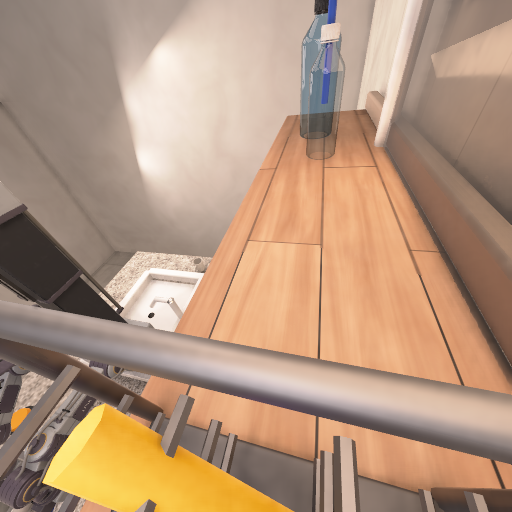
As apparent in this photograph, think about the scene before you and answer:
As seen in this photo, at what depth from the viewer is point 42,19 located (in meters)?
1.50

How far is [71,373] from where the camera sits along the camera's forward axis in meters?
0.10

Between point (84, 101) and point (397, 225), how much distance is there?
2579mm

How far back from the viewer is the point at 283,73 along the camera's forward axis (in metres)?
1.41

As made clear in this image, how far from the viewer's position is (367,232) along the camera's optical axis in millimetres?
343

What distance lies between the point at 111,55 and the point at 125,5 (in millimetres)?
327

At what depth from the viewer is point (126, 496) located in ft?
0.21

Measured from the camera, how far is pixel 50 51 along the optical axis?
5.337ft

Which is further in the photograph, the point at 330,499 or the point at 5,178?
the point at 5,178

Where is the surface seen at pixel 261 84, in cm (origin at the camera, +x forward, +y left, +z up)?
(147.4, -3.8, 117.7)

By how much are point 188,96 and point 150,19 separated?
42.8 centimetres

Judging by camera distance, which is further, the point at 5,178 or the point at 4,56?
the point at 5,178

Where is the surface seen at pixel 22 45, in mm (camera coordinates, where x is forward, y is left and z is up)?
(1642, 1784, 1608)

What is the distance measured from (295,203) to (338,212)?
85 millimetres

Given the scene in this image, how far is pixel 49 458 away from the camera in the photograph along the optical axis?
508 mm

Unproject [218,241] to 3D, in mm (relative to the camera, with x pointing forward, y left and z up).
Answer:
(2642, 461, 178)

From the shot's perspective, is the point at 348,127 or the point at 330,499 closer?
the point at 330,499

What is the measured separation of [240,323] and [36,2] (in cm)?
259.2

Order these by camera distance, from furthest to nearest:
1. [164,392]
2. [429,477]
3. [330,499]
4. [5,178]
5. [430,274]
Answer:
1. [5,178]
2. [430,274]
3. [164,392]
4. [429,477]
5. [330,499]

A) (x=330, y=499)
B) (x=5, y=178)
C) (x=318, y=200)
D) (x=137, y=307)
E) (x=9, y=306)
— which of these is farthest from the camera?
(x=5, y=178)

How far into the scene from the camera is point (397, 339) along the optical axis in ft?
0.72

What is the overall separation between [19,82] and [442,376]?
125.06 inches

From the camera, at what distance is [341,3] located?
1155 mm
